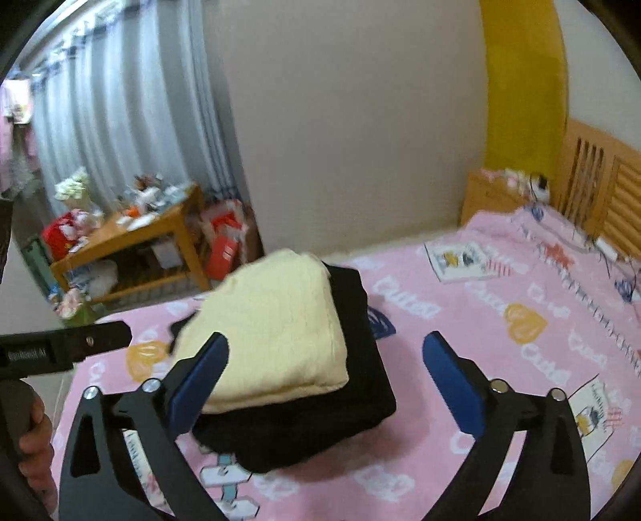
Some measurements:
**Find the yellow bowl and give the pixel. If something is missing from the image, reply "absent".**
absent

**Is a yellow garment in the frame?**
Yes.

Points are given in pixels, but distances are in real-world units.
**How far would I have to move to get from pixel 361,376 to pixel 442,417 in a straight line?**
16.5 cm.

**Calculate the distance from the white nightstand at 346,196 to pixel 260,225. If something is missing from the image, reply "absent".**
absent

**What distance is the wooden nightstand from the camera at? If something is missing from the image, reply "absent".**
102.9 cm.

